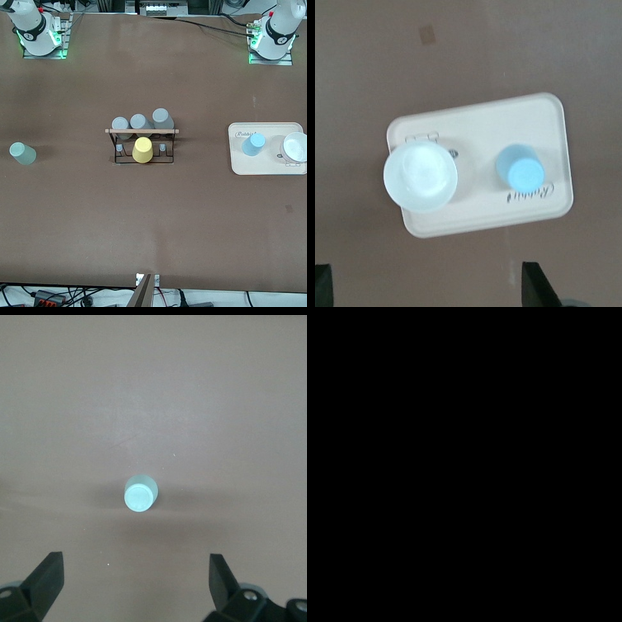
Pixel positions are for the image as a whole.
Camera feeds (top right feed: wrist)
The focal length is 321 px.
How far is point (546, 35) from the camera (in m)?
0.531
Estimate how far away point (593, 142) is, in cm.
55.8
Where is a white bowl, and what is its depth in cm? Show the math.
Pixel: (420, 178)
Opposite edges: (383, 176), (457, 176)
Size in pixels = 457 - 383 = 74 px
True size ~ 12.0 cm
Distance = focal length * true size / size in pixels = 321 * 12.0 / 74 = 52.1 cm
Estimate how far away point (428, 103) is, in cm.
55.5
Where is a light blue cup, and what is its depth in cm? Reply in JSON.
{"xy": [520, 170], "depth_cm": 47.7}
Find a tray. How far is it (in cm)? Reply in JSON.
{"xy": [545, 120], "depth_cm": 55.2}
